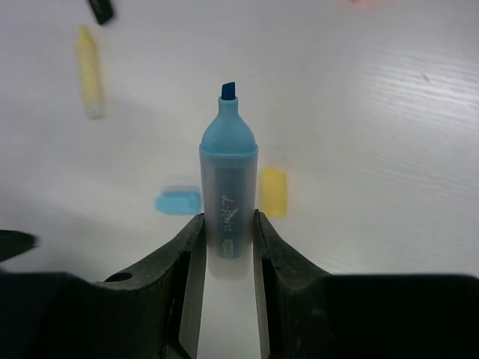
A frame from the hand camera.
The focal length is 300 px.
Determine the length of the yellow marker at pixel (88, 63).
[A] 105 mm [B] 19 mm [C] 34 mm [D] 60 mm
A
